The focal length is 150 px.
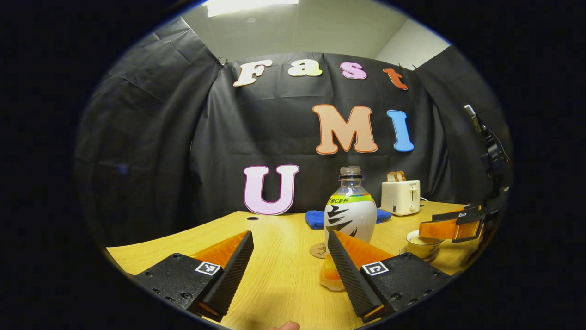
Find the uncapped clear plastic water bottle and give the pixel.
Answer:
[350, 216]

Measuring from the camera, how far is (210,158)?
29.42 inches

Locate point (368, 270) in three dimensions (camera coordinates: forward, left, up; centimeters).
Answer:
(5.6, -4.4, -6.8)

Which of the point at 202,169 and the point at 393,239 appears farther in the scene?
the point at 202,169

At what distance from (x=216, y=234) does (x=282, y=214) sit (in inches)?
15.15

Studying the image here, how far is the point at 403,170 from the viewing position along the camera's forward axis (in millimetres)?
679

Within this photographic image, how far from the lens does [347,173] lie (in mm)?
170

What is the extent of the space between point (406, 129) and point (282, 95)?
79.4 cm

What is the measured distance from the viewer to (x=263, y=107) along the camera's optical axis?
0.786 m

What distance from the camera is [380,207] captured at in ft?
2.195

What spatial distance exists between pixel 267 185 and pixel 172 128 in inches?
26.49

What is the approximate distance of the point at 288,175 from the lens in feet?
2.418

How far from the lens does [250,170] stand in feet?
2.469

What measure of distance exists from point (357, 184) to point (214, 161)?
78.6cm

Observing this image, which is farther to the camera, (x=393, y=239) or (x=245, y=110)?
(x=245, y=110)

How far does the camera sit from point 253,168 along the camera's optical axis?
29.62 inches

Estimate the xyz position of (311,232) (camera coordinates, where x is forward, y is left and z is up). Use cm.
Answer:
(42.4, -5.9, -24.4)
